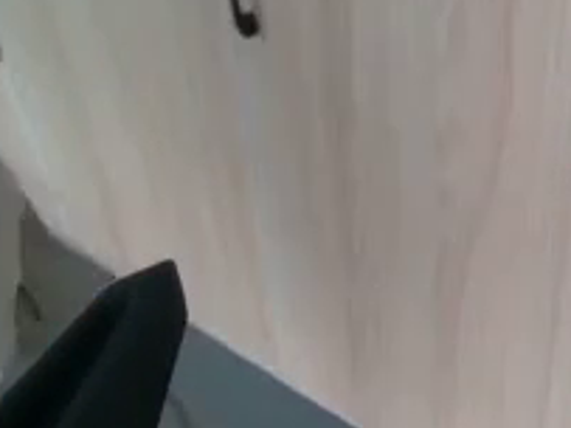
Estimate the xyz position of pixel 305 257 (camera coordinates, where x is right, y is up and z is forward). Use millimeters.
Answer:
(22, -45, 923)

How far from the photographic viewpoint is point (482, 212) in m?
0.717

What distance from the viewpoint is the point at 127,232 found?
1154 millimetres

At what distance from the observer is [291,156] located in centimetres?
84.6

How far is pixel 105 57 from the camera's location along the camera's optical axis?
96.0 centimetres

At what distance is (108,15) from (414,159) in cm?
34.2

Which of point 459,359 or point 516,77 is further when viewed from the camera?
point 459,359

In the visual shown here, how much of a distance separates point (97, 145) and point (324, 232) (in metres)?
0.326

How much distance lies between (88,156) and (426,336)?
46.2 cm

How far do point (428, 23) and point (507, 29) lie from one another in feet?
0.211

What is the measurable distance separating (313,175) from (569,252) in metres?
0.255

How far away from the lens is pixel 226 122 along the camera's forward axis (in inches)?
34.91

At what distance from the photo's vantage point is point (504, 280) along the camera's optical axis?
743mm

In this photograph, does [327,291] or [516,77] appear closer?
[516,77]

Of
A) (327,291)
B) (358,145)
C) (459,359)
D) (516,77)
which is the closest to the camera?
(516,77)

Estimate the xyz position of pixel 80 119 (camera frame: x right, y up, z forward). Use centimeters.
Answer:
(-21.4, 9.7, 106.9)

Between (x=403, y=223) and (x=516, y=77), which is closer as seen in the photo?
(x=516, y=77)

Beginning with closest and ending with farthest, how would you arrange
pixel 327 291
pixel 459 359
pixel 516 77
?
pixel 516 77
pixel 459 359
pixel 327 291

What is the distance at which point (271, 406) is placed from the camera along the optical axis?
116.1cm

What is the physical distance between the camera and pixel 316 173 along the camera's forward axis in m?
0.834

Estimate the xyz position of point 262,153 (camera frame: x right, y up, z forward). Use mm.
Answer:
(-17, 53, 871)

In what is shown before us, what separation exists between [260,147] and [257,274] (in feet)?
0.607

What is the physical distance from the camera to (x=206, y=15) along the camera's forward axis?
2.670 feet
